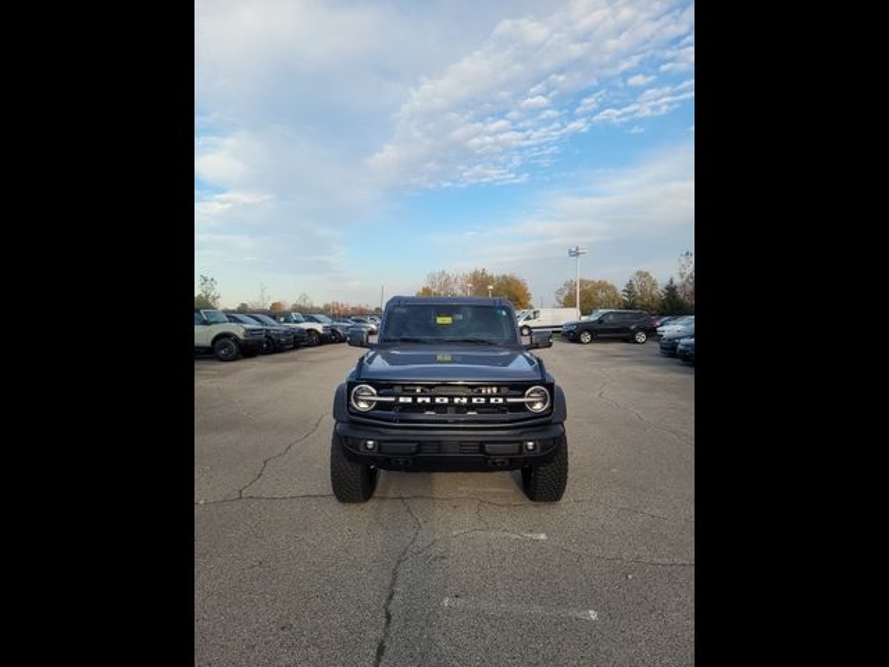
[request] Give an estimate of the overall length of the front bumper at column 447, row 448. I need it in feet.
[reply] 6.0
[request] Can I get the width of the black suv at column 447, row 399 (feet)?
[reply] 6.5
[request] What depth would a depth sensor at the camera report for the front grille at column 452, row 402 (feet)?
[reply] 15.9
